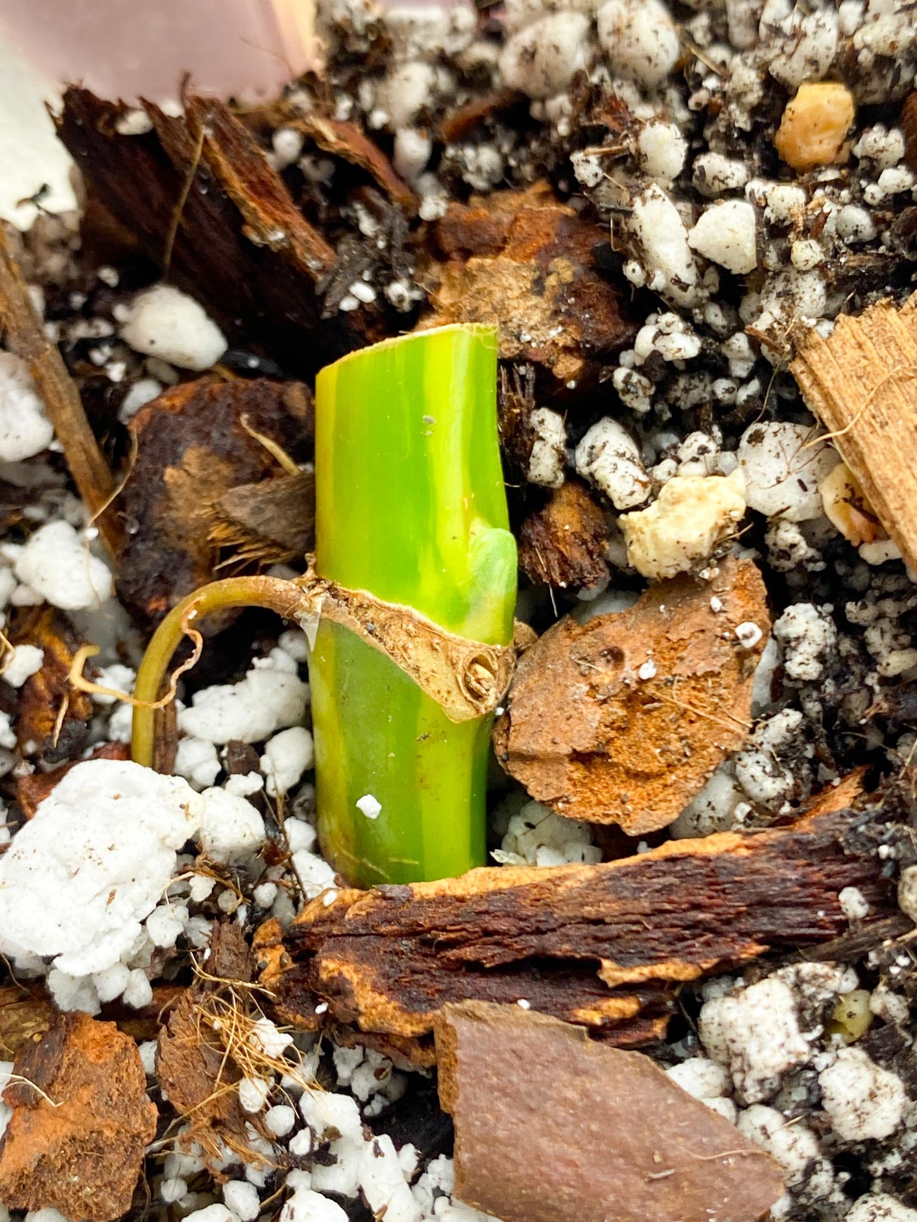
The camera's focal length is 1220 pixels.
**Give your best guess for how wide the wood splinter at (564, 935) is. Use centimeters. Number only.**
0.9

**I'd like the real length of the wood splinter at (564, 935), please. Use centimeters. Number only.**
3.6

**Quick one: depth of the white perlite at (754, 1036) (centimeters)? Number only.**
6.8

